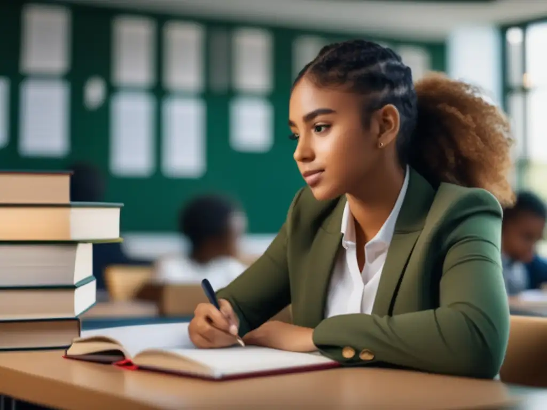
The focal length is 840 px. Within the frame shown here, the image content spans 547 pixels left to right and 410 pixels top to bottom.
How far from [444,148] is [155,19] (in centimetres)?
811

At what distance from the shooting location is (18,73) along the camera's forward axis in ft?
28.5

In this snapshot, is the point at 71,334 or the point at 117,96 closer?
the point at 71,334

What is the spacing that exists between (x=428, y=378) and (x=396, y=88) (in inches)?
21.1

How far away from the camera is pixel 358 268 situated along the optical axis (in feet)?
4.90

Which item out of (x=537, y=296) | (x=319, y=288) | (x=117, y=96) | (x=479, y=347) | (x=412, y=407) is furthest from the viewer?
(x=117, y=96)

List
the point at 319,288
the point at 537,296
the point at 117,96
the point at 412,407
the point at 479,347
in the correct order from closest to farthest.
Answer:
the point at 412,407, the point at 479,347, the point at 319,288, the point at 537,296, the point at 117,96

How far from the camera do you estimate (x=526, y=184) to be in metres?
9.80

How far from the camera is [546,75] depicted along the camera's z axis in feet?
31.6

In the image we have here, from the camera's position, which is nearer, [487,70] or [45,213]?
[45,213]

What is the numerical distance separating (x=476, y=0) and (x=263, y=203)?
3295mm

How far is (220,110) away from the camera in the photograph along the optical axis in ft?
31.4

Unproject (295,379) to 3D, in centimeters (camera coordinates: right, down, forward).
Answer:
(3, 22, 108)

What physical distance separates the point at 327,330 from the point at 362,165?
0.30 metres

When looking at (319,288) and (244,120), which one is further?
(244,120)

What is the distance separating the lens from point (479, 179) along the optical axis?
1.58 meters

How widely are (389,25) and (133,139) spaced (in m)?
3.51

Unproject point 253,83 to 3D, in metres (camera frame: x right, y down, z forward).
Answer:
(-0.23, -1.40, 9.72)

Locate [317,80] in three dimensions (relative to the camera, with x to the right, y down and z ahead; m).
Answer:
(0.07, -0.20, 1.38)

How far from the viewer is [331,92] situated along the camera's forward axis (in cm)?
137

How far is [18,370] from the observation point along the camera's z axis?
1.17 metres

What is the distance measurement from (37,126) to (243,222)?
236 centimetres

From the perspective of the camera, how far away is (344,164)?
4.48 feet
